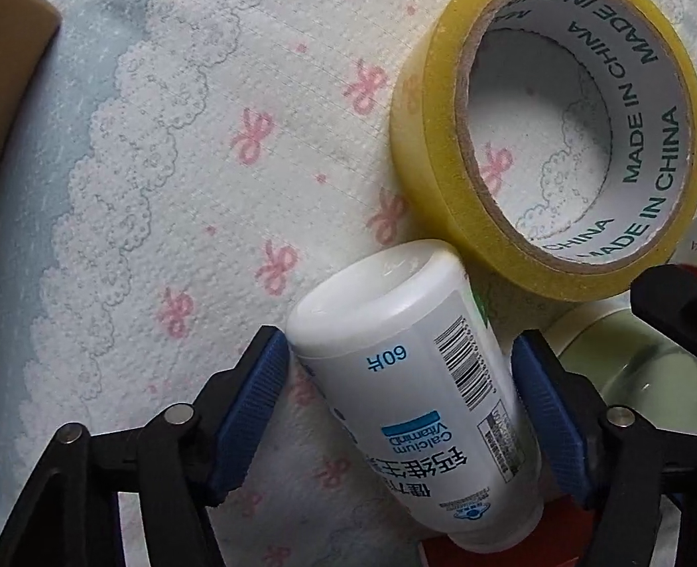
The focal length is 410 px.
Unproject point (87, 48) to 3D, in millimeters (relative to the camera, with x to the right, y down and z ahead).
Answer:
(-95, -75, 103)

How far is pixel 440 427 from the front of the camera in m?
0.090

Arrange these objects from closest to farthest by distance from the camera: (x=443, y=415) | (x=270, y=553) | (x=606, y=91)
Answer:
(x=443, y=415), (x=606, y=91), (x=270, y=553)

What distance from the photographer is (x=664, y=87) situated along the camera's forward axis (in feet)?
0.285

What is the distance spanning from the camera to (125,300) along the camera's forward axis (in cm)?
12.4

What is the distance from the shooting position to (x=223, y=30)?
0.344ft

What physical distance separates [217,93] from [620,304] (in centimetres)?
15.8

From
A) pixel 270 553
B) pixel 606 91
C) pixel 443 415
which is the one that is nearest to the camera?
pixel 443 415

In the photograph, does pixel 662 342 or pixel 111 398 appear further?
pixel 111 398

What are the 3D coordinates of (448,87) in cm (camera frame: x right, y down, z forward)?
(2.1, -4.1, 7.8)

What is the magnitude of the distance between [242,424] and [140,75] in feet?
0.354

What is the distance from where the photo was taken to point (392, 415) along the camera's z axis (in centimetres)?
9.0

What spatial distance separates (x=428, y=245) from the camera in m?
0.102

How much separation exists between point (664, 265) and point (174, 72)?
0.514ft

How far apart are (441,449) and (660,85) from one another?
125mm

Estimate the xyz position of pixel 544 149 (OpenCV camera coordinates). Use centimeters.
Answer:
(6.4, -4.3, 11.8)

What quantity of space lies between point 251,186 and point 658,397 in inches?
5.73

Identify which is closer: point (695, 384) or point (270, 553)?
point (695, 384)

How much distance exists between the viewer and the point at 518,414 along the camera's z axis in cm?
10.1

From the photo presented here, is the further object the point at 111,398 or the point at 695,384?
the point at 111,398

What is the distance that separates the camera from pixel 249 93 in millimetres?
111

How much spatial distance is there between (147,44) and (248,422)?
0.383 feet

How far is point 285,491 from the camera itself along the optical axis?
0.475ft
